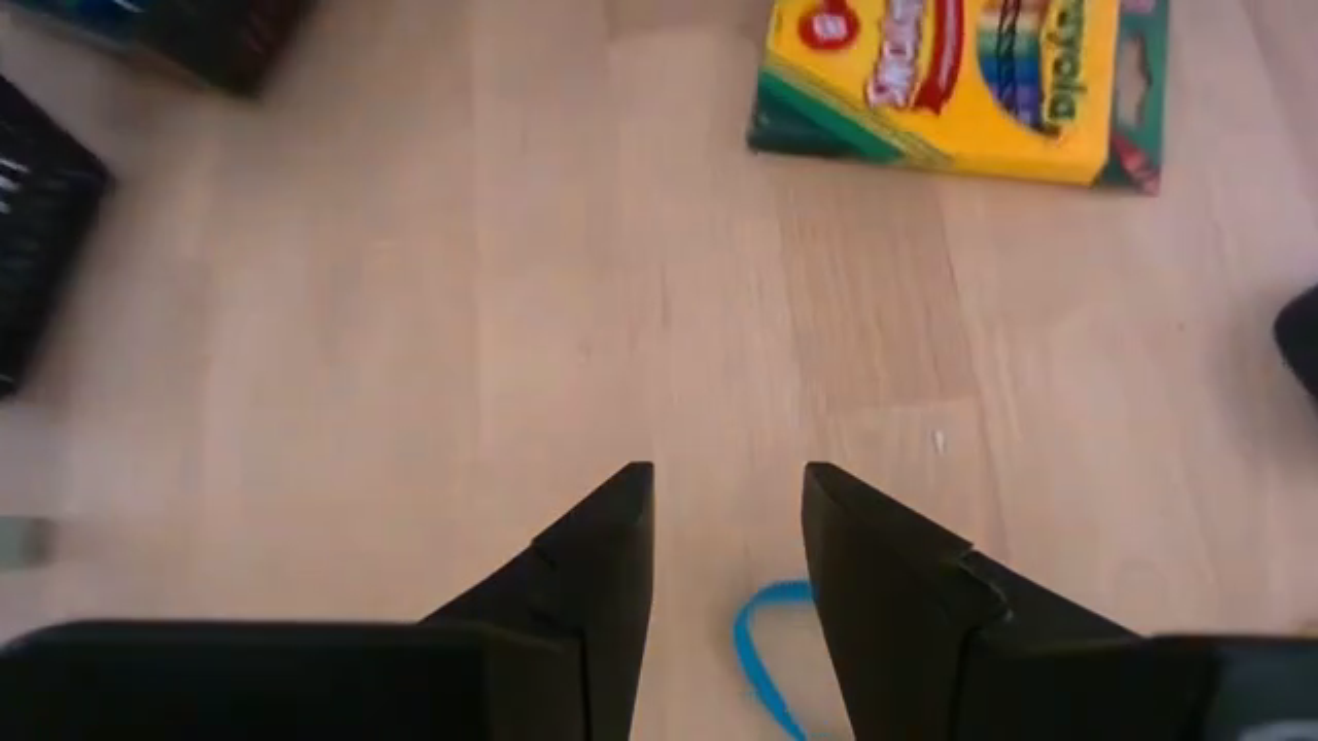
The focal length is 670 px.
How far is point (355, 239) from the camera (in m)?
0.218
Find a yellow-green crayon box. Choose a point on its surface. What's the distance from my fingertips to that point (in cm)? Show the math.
Where the fingertips would meet: pixel (726, 493), depth ≈ 11.0 cm
Yellow-green crayon box: pixel (973, 85), depth ≈ 18.7 cm
Forward = object depth − fingertip depth = 18.7 − 11.0 = 7.7 cm
Right of the fingertips ≈ 7.7 cm
Down from the fingertips ≈ -10.1 cm
Total distance = √(forward² + right² + down²) = √(7.7² + 7.7² + (-10.1)²) = 14.9 cm
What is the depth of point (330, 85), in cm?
23.3
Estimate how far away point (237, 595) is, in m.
0.197
